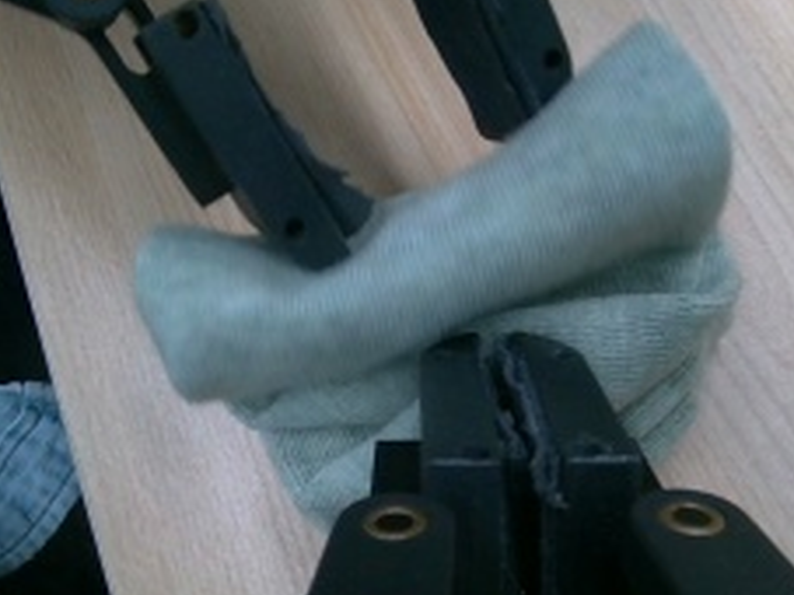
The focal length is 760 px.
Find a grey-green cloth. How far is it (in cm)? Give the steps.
Location: (561, 246)
Opposite edges: (240, 415), (719, 211)
Apparent size = √((719 − 240)² + (415 − 211)²) = 521 px
True size ≈ 6.8 cm
Depth = focal length × true size ÷ apparent size = 760 × 6.8 ÷ 521 = 9.9 cm
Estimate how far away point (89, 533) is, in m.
0.25
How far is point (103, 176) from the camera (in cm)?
16.2
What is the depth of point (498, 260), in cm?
8.9
